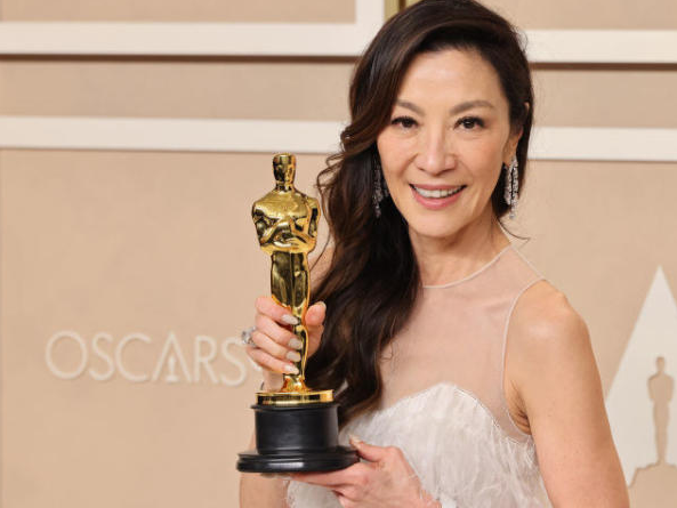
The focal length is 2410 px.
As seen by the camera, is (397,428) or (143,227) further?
(143,227)

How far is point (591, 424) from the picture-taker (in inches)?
117

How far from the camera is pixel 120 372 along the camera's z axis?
5998 mm

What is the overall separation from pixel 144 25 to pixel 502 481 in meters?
3.02

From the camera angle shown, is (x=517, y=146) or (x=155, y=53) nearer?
(x=517, y=146)

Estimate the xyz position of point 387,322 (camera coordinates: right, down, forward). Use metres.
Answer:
(0.06, 0.09, 3.17)

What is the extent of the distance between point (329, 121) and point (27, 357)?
3.29 ft

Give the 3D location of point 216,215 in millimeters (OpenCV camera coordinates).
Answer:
(-298, -95, 5897)

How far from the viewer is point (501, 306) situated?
10.2ft

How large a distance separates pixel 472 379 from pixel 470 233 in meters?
0.22

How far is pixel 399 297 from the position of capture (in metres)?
3.21

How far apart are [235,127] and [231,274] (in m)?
0.36

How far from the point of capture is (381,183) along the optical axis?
3293mm

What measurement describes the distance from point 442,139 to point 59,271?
3.19 m

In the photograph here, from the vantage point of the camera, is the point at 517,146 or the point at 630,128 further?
the point at 630,128

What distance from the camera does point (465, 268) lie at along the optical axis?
3198mm

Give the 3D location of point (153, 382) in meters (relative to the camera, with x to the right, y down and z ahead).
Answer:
(-0.46, 0.32, 5.98)

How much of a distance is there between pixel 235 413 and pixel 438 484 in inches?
112

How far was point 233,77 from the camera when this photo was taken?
19.5 feet

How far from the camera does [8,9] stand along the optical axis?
6062mm

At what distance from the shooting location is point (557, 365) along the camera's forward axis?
117 inches
